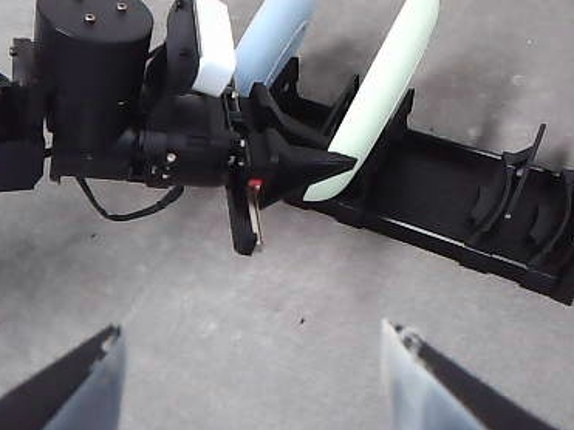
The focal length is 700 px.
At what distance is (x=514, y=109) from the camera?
68.8cm

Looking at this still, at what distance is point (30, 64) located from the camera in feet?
1.284

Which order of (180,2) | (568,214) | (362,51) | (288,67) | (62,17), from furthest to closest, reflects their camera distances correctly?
(362,51), (288,67), (568,214), (180,2), (62,17)

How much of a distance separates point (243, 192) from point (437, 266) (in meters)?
0.220

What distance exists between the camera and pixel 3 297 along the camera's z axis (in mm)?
610

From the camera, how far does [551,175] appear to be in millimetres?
616

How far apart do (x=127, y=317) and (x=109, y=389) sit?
0.492 metres

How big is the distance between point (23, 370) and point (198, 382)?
0.147 m

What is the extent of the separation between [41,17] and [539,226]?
42.8cm

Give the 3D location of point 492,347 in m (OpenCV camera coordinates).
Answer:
(0.161, 0.104, 0.553)

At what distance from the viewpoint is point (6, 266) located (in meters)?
0.628

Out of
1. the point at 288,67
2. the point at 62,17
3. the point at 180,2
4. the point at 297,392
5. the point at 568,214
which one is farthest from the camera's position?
the point at 288,67

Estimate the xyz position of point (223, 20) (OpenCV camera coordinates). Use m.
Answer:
(-0.038, -0.117, 0.418)

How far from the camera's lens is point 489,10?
2.522ft

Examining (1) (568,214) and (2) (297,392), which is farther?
(1) (568,214)

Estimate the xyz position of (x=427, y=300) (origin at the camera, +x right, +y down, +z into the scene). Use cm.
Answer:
(11.6, 7.1, 58.1)

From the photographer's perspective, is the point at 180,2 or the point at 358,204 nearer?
the point at 180,2

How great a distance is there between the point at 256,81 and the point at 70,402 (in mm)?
454

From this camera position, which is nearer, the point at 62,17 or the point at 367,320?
the point at 62,17

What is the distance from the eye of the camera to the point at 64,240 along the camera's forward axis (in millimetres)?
640

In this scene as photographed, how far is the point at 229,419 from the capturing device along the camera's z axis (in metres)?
0.535

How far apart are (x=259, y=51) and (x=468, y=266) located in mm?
252

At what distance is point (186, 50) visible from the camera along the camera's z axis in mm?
404
